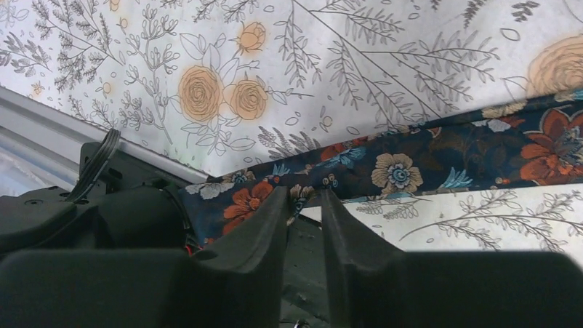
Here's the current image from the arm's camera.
- Is it a move to the right to line the TCP up with the fabric near <540, 142>?
- Yes.
- Is it a move to the right to line the TCP up with the flower-printed table cover near <202, 64>?
- No.
- how far away is the flower-printed table cover near <202, 64> from the camera in this shot
- About 21.8 cm.
